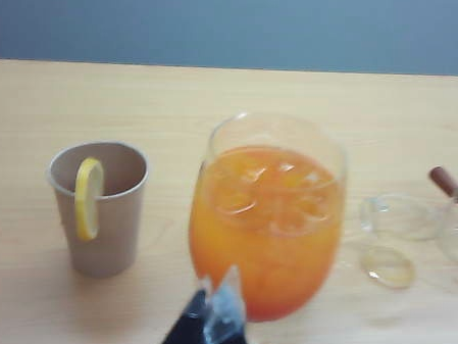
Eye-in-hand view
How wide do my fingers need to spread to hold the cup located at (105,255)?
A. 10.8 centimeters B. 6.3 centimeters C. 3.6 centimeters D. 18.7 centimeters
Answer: B. 6.3 centimeters
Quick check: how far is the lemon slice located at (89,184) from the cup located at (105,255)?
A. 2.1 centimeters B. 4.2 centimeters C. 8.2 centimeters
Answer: C. 8.2 centimeters
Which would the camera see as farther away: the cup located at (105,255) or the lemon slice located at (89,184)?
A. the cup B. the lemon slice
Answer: A. the cup
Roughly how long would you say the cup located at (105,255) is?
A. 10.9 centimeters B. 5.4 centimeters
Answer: A. 10.9 centimeters
